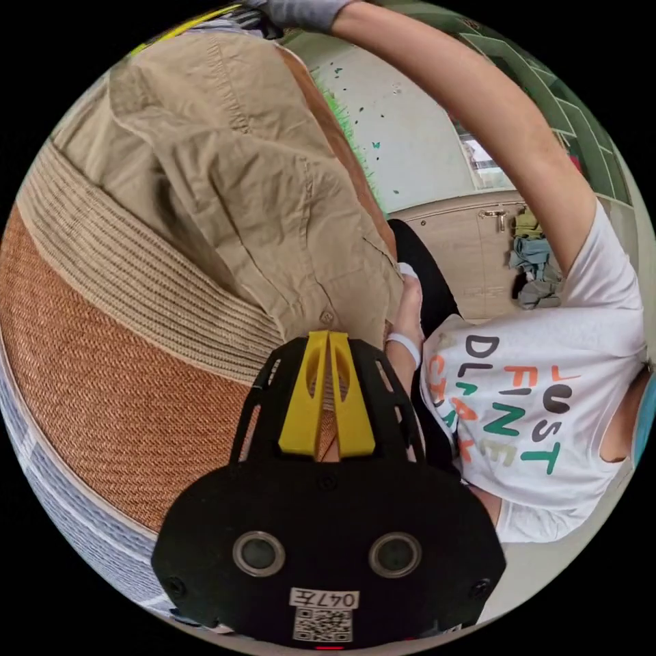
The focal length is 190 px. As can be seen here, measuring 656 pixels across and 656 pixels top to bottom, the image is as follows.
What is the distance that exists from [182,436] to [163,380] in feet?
0.261

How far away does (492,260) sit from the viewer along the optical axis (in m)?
1.541

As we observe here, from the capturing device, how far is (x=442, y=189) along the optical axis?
1.293 meters

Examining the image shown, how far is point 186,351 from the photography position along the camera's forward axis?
200 millimetres

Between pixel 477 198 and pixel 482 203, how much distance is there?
7.5 centimetres

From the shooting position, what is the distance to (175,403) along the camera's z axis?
0.194 meters

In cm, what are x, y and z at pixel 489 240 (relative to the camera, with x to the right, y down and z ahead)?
(165.8, -96.0, 145.2)

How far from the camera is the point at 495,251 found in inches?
58.19

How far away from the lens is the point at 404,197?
1502 mm

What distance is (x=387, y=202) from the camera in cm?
160.9

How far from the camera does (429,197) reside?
1399 millimetres

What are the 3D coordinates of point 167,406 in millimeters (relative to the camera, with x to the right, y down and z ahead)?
(-209, 95, 185)

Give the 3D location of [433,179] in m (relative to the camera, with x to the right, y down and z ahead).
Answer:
(0.940, -1.392, 1.266)

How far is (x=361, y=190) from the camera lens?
0.604m
